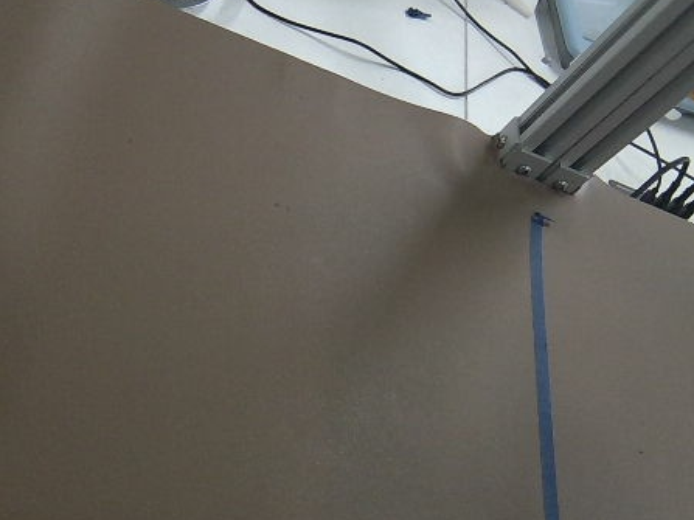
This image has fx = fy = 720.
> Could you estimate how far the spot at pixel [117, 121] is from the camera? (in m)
0.407 metres
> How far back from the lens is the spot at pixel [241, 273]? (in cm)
39.6 centimetres
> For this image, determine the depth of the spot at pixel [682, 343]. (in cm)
52.7 centimetres
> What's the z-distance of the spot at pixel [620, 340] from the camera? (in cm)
50.0 centimetres
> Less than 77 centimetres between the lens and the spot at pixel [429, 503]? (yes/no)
yes
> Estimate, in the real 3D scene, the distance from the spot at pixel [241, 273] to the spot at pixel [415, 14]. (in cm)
46.6 centimetres
